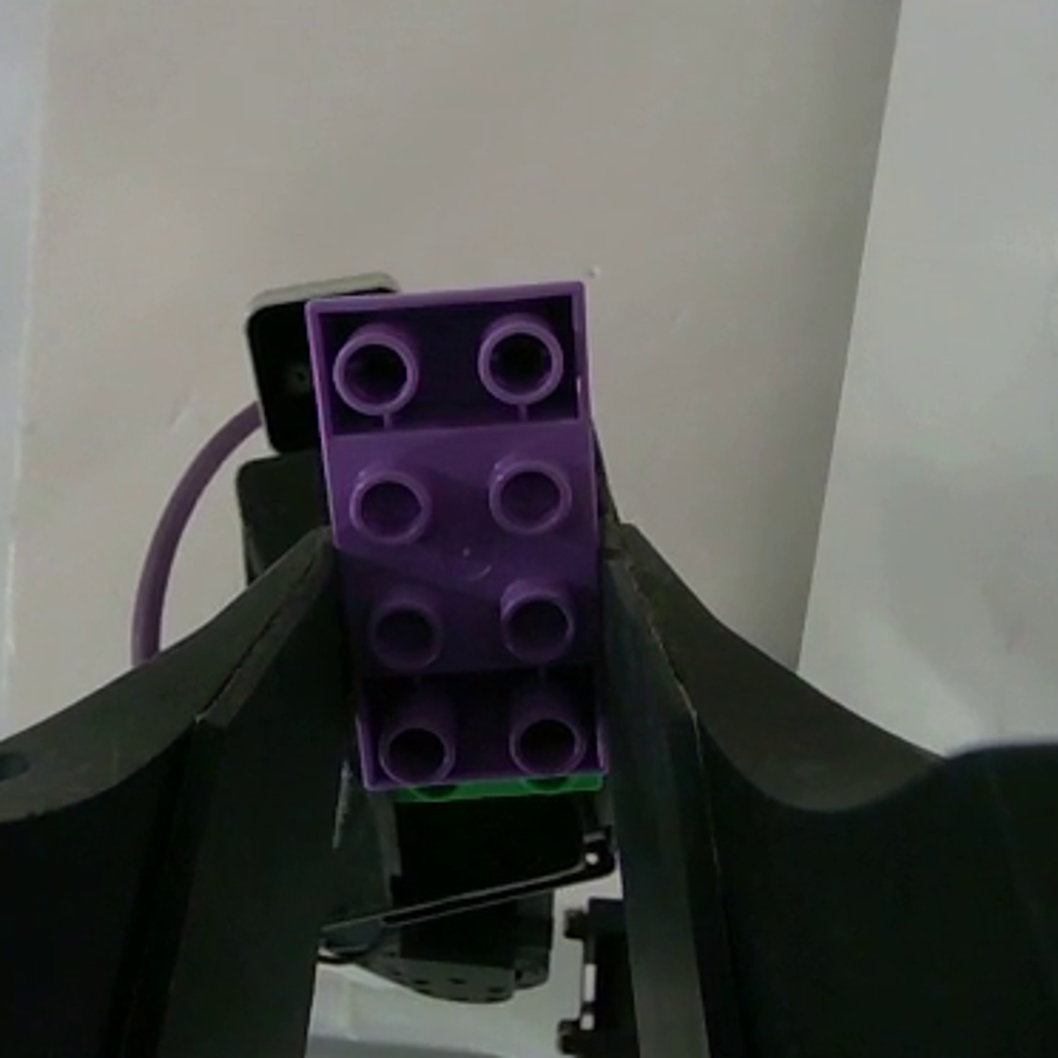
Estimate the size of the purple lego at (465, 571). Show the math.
True size: about 5.9 cm
Edges: (444, 293), (482, 778)
Size in pixels = sqrt((482 - 444)^2 + (778 - 293)^2) = 486 px
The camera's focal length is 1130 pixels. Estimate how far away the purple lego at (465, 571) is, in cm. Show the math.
Distance from the camera = focal length * true size / size in pixels = 1130 * 5.9 / 486 = 13.7 cm
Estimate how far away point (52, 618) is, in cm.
78.7
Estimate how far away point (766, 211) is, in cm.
76.5
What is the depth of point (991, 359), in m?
0.49
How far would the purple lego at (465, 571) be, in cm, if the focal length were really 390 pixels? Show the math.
Distance from the camera = focal length * true size / size in pixels = 390 * 5.9 / 486 = 4.7 cm
